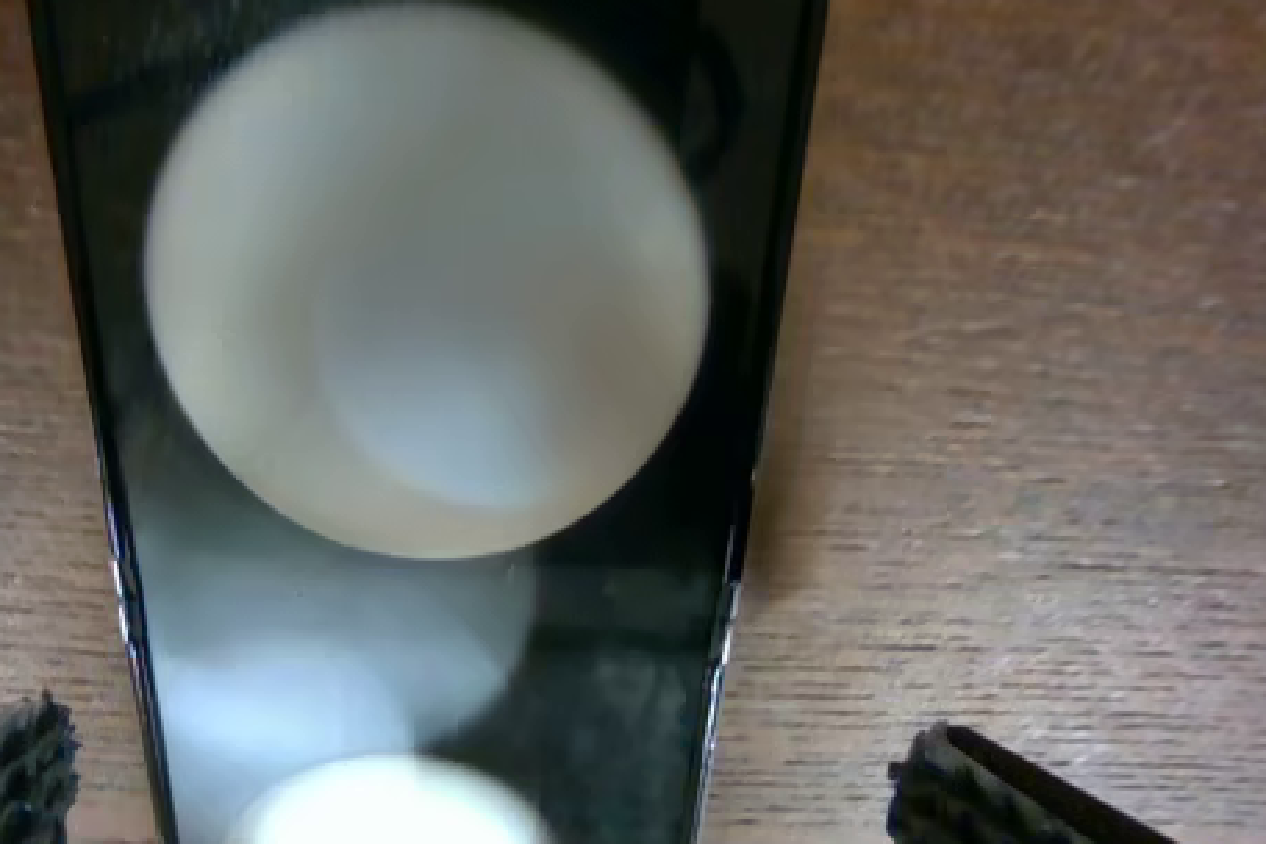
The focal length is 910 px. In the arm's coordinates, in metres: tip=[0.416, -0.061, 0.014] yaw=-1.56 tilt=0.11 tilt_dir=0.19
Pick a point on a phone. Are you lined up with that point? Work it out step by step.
Phone: pixel (492, 681)
Going straight down, the gripper lands at: (499, 668)
Gap right in the picture ≈ -0.001 m
Gap up in the picture ≈ -0.002 m
Picture right, in the arm's axes = (cos(yaw), sin(yaw)) = (cos(-1.56), sin(-1.56)) = (0.011, -1.000)
Picture up, in the arm's axes = (-sin(yaw), cos(yaw)) = (1.000, 0.011)
Move = gap right × picture right + gap up × picture up = -0.001 × (0.011, -1.000) + (-0.002) × (1.000, 0.011) = (-0.002, 0.001) m
Target = tip + move = (0.416, -0.061) + (-0.002, 0.001) = (0.414, -0.060) m
Length of the move = √((-0.002)² + 0.001²) = 0.002 m
Lined up (within 0.02 m)? 0.002 < 0.02, so yes
